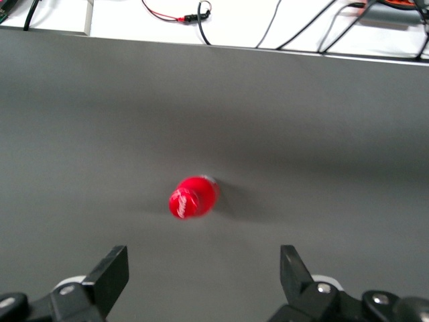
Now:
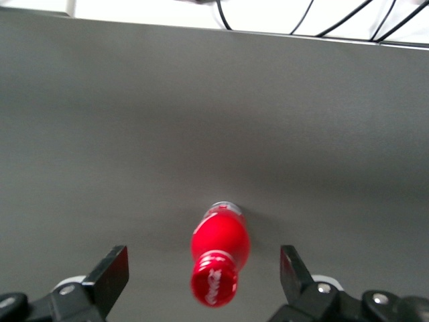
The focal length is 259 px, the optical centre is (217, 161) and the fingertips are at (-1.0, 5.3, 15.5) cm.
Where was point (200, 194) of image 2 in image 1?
[186, 171]
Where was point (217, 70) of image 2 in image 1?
[199, 75]
